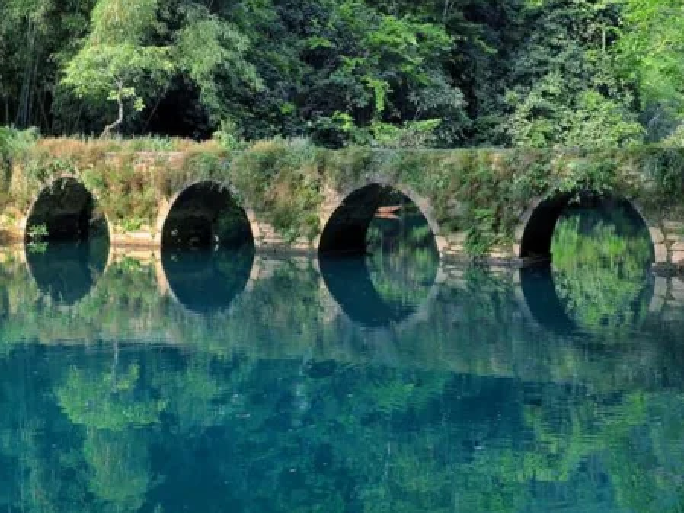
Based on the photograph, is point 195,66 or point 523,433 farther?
point 195,66

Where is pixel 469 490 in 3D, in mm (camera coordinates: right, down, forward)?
(898, 1635, 7829)

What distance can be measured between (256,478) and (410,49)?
73.5ft

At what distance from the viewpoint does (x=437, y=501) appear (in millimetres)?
7626

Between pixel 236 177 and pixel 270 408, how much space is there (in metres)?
12.0

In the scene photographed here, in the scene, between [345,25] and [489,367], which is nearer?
[489,367]

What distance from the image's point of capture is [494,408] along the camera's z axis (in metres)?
10.2

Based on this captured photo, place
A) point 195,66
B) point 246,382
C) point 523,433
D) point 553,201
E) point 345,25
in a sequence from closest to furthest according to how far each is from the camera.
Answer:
point 523,433, point 246,382, point 553,201, point 195,66, point 345,25

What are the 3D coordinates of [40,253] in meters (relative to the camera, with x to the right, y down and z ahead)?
(-6.14, -0.08, 22.98)

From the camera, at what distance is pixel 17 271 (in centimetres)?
2006

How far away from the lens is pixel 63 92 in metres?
26.9

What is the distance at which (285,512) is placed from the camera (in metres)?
7.42

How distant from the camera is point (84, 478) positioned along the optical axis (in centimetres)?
830

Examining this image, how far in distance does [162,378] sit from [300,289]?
656 centimetres

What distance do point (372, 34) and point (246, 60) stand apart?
156 inches

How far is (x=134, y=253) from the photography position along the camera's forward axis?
22877mm

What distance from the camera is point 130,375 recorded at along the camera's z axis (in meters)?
11.8

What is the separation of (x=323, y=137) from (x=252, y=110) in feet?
8.75

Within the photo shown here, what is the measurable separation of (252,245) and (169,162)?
11.8 ft

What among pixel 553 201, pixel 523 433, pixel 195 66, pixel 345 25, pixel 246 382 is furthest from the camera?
pixel 345 25

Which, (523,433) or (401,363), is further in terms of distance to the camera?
(401,363)

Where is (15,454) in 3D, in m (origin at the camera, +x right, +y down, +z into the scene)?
(-2.53, 1.54, 8.87)

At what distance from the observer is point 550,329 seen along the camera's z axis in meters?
14.3
